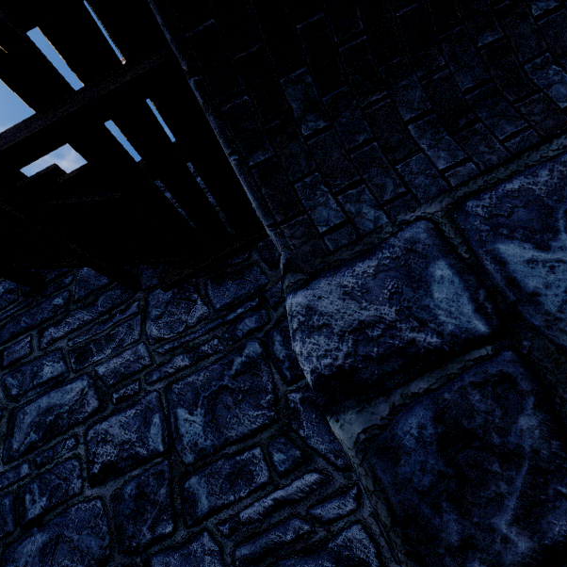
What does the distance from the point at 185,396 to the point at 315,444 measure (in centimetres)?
137

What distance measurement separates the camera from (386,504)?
3.71 feet

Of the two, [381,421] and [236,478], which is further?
[236,478]

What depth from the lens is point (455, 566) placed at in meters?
0.99

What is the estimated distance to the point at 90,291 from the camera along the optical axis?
3788mm

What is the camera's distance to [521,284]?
1276mm

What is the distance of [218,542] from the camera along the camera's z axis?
250 cm

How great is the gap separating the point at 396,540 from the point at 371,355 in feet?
2.18

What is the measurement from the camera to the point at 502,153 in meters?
1.53

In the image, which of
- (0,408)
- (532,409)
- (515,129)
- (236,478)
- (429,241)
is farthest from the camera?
(0,408)

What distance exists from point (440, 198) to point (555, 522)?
1.31m

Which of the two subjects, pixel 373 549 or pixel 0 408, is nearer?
pixel 373 549

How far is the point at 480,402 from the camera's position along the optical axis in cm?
115

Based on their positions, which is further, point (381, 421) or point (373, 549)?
point (373, 549)

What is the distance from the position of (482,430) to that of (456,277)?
2.01 feet

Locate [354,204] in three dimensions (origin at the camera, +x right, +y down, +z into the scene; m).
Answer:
(0.37, -0.40, 1.56)

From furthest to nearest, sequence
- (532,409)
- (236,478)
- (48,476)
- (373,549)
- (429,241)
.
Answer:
1. (48,476)
2. (236,478)
3. (373,549)
4. (429,241)
5. (532,409)

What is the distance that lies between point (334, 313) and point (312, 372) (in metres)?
0.29

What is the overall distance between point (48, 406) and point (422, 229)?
4094 mm

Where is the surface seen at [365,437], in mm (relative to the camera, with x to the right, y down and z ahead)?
(326, 612, 1196)

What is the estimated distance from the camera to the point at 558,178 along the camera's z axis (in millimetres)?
1421

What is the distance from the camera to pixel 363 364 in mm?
1281

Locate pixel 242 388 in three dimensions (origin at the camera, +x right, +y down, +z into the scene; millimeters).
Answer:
(-405, 1034, 2946)
